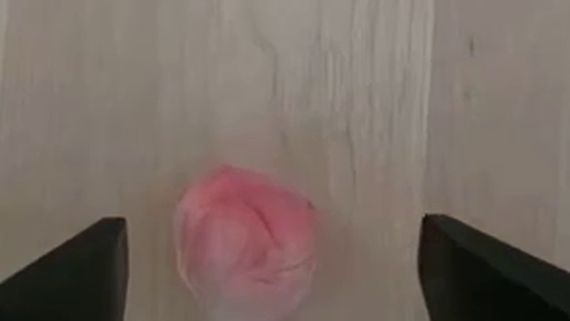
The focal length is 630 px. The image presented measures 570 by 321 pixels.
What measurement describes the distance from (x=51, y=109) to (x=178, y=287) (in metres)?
0.048

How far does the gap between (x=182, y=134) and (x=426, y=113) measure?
5.4cm

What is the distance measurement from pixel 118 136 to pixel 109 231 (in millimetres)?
42

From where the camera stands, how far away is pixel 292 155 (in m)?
0.139

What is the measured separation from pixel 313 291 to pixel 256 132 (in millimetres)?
37

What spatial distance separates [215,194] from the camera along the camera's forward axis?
11.8 cm

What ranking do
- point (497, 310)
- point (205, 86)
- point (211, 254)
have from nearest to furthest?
point (497, 310) → point (211, 254) → point (205, 86)

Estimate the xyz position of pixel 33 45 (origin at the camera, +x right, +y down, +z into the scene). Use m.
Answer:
(-0.056, -0.026, 0.133)

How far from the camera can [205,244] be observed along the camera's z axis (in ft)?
0.380

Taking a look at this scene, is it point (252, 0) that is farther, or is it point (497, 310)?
point (252, 0)

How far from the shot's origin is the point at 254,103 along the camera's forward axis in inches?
5.43

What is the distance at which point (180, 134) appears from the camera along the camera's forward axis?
5.36 inches

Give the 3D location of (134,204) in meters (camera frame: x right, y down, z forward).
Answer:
(-0.033, 0.009, 0.135)

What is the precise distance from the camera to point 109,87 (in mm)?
135

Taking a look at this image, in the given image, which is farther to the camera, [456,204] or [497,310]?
[456,204]

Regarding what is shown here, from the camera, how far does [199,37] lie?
0.449ft

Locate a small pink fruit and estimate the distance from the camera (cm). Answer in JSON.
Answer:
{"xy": [246, 244], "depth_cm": 11.4}

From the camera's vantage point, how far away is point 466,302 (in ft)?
0.306
